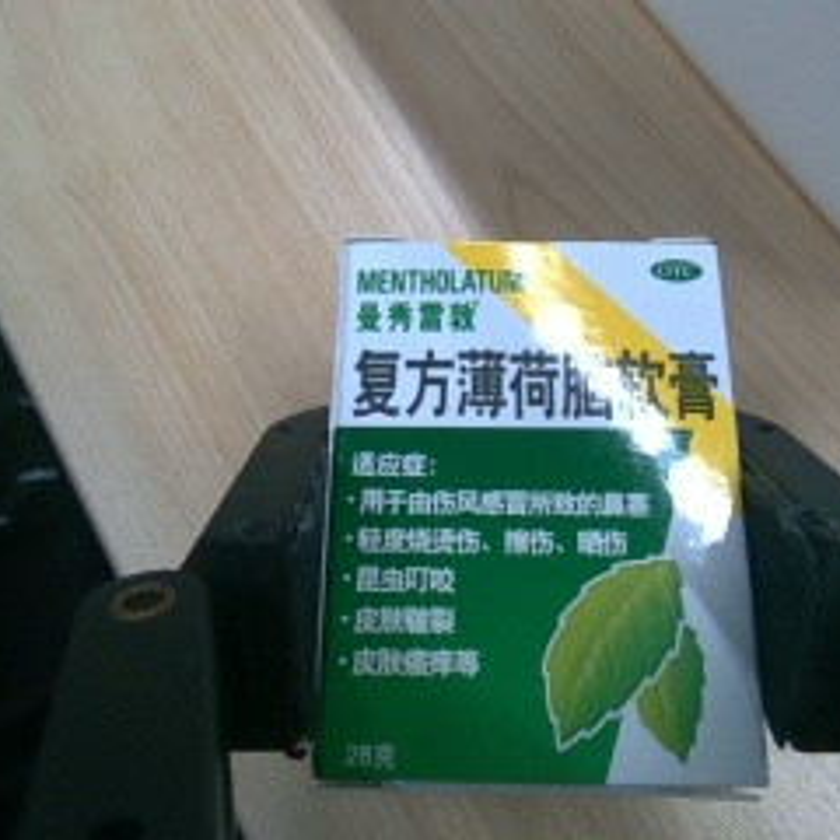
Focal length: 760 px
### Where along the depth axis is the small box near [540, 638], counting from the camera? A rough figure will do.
Maybe 8 centimeters.

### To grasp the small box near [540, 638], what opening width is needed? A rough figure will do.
Looks like 4 centimeters.

